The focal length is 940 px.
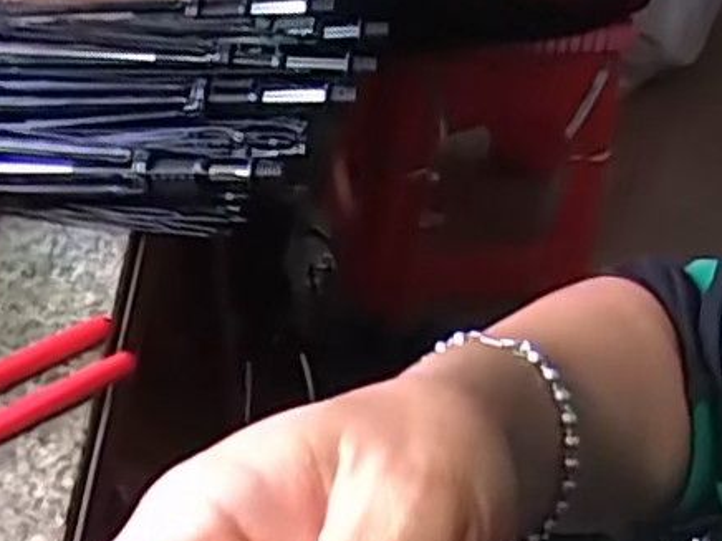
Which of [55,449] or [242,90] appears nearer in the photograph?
[55,449]

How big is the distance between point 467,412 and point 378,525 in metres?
0.042

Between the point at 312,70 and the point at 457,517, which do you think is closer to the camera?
the point at 457,517

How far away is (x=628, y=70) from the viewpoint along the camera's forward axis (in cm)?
188.3

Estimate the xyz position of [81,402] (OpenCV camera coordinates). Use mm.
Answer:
(-125, 59, 409)

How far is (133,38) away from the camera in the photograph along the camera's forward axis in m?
0.517

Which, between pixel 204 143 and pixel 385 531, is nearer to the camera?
pixel 385 531

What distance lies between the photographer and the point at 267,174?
0.445 m

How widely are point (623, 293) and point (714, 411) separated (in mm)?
51

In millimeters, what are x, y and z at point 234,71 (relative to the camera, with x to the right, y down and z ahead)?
(-68, -104, 501)

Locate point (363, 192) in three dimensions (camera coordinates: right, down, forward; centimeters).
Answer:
(0.1, -11.5, 142.7)

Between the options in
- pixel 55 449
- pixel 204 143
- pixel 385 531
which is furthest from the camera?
pixel 204 143

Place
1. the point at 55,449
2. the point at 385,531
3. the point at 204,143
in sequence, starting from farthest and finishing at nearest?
the point at 204,143
the point at 55,449
the point at 385,531

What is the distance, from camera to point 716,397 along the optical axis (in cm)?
32.7

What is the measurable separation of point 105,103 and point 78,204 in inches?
2.25

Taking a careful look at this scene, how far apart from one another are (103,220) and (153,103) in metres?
0.068

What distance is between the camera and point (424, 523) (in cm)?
16.5

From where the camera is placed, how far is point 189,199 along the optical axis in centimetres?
46.5

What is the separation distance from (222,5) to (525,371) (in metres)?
0.353

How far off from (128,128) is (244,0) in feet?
0.357

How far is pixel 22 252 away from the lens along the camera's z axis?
0.471 m

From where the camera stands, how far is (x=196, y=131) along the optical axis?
1.586 feet

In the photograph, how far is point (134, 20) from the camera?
53.3 centimetres
